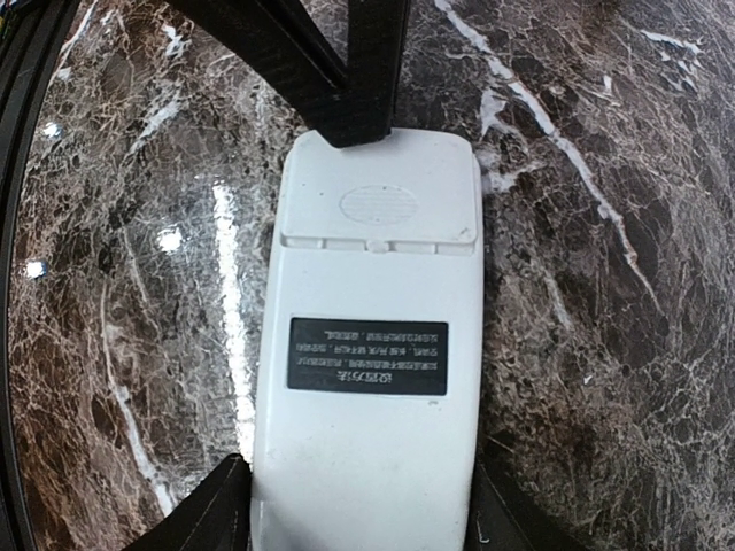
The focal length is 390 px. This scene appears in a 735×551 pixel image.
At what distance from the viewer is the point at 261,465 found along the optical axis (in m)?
0.084

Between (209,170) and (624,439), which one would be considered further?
(209,170)

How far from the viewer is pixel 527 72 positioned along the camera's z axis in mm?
123

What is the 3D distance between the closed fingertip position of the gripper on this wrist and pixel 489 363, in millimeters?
47

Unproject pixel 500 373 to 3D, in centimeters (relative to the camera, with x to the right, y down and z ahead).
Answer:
(4.0, 2.7, 10.2)

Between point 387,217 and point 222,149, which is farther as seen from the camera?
point 222,149

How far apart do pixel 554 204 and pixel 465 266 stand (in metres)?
0.045

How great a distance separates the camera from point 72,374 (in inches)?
4.42

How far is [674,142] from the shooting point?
112 mm

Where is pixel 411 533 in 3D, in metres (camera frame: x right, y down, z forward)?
(0.013, 0.060, 0.078)

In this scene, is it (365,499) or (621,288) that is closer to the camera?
(365,499)

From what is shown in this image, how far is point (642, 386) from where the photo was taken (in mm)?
96

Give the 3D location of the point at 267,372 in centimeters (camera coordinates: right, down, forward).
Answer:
(-2.1, 2.3, 9.0)

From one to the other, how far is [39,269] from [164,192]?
67 millimetres

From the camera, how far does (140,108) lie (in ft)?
0.443

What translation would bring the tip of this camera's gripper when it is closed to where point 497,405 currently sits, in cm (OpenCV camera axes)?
(3.8, -1.6, 0.6)

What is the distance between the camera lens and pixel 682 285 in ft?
0.330

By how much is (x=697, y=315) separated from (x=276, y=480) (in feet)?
0.456

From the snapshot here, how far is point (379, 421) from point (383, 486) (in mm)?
15

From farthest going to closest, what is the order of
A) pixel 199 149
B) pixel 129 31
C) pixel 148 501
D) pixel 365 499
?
pixel 129 31 > pixel 199 149 > pixel 148 501 > pixel 365 499

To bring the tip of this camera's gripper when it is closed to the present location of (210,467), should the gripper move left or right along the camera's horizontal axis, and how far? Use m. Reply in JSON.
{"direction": "left", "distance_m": 0.044}

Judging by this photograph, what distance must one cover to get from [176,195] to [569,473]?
5.99 inches

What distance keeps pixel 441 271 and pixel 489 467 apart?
49mm

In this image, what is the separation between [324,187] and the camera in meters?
0.100

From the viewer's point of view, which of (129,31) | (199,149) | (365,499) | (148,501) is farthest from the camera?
(129,31)

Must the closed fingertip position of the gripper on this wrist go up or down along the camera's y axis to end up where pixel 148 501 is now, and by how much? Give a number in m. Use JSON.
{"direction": "down", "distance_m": 0.021}

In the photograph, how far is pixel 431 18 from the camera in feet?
0.433
